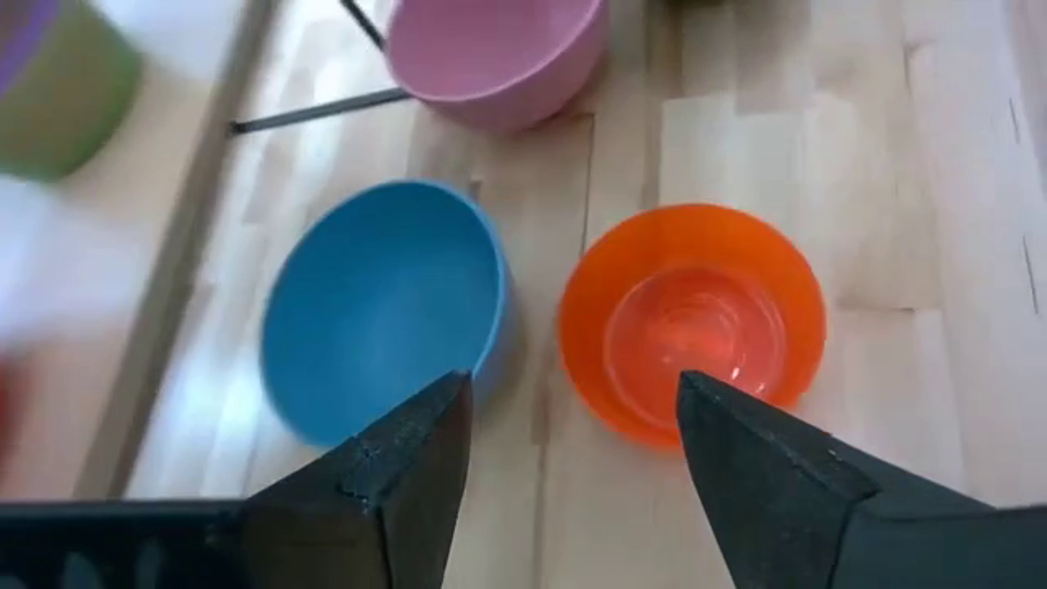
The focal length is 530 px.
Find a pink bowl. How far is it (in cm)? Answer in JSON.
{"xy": [493, 58], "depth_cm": 38.2}
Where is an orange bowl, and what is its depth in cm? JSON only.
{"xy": [692, 296], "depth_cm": 28.5}
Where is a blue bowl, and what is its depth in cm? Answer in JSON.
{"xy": [386, 313], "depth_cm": 34.2}
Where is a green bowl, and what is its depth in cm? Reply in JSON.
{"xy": [71, 62], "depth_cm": 25.5}
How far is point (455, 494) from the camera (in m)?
0.09
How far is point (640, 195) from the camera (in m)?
0.32
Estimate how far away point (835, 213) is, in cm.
27.6
